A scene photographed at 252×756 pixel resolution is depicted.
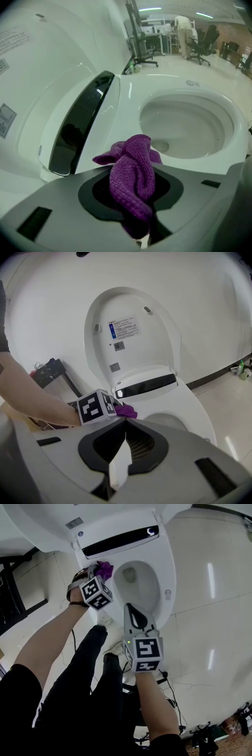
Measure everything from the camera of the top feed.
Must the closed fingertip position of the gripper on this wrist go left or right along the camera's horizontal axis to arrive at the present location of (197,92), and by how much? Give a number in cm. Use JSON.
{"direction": "right", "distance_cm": 23.0}

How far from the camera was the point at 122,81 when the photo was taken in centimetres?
23.2

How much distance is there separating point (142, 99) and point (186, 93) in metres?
0.169

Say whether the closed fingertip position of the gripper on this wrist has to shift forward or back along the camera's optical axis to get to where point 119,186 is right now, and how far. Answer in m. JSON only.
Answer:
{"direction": "back", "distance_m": 0.056}

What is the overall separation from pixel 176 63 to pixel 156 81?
81.60 inches

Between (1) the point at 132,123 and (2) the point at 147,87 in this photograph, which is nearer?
(1) the point at 132,123

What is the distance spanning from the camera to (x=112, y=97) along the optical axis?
18.4cm

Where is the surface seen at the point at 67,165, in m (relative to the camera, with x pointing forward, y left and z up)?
(0.099, 0.098, -0.065)

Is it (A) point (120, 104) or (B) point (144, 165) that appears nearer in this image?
(B) point (144, 165)

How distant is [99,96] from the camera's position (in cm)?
16.4

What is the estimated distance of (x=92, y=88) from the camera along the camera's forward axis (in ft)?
0.540

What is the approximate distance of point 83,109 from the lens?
0.138m

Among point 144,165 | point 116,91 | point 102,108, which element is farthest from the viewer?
point 116,91

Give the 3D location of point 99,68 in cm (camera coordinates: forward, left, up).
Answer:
(25.0, 11.2, 22.9)

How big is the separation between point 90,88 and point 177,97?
0.279 m

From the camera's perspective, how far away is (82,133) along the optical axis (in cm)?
12.5

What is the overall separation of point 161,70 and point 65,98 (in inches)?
66.30

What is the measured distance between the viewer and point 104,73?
209 mm

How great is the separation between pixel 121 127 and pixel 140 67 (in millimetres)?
1656

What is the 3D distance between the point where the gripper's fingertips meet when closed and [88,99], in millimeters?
154

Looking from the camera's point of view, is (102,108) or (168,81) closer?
(102,108)

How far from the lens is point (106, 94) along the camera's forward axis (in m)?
0.176

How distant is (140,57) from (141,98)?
6.508 feet

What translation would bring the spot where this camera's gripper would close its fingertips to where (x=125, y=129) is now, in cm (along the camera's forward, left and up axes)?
(5.0, 1.8, 4.6)

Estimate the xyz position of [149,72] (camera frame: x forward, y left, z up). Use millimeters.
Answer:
(1180, -438, 1016)

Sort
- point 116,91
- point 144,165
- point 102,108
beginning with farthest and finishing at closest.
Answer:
point 116,91 > point 102,108 > point 144,165

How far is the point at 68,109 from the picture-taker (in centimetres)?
13.4
